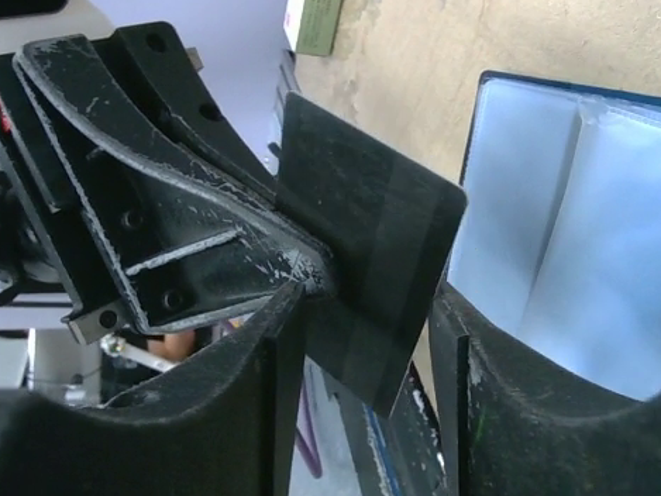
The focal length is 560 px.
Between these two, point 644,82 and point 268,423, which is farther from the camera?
point 644,82

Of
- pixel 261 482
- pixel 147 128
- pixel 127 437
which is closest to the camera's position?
pixel 127 437

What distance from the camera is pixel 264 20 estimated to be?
0.644m

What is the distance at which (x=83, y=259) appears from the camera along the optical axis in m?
0.196

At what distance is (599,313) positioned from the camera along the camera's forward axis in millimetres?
158

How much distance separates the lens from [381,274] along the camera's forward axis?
0.138 meters

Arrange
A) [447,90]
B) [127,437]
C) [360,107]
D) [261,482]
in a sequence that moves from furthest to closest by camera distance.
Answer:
[360,107] → [447,90] → [261,482] → [127,437]

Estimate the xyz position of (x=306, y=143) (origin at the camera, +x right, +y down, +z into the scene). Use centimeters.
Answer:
(-0.6, -2.7, 14.1)

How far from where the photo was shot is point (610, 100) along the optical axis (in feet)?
0.523

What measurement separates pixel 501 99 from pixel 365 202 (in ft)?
0.354

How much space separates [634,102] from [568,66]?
0.133 ft

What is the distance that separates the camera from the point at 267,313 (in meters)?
0.117

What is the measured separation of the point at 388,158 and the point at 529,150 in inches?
3.63

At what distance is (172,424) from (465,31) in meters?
0.254

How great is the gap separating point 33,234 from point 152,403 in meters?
0.197

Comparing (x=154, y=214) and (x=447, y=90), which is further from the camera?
(x=447, y=90)

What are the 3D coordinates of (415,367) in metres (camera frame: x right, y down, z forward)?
(0.048, 0.067, 0.313)

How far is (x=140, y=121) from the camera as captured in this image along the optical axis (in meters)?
0.176

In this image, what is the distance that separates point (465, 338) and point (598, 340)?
82 millimetres

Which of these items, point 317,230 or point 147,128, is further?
point 147,128

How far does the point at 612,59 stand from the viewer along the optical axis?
0.554 ft

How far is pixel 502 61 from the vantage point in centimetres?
23.0

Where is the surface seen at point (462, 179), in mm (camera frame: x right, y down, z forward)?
(59, -30, 242)
